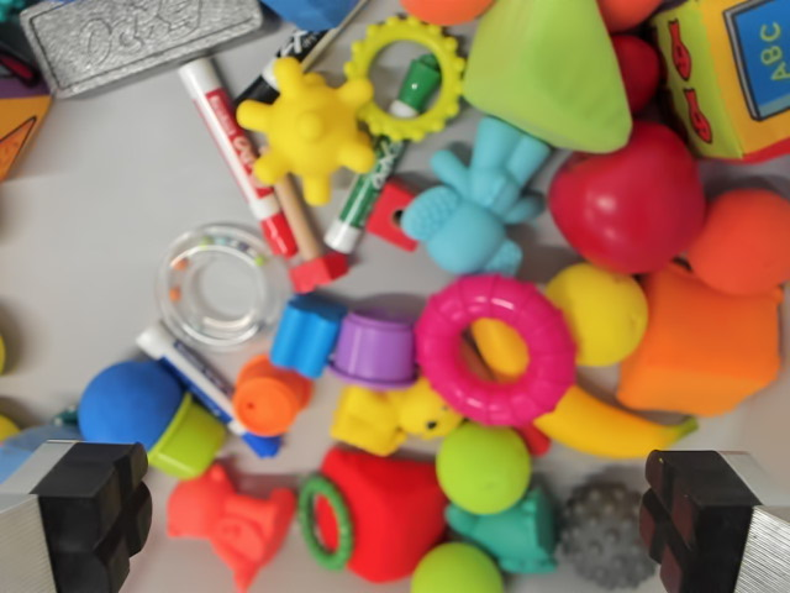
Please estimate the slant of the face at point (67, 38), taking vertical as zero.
84 deg
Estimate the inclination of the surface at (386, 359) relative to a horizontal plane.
21 deg
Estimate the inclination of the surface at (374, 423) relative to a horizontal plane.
20 deg
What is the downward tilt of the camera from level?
71 deg
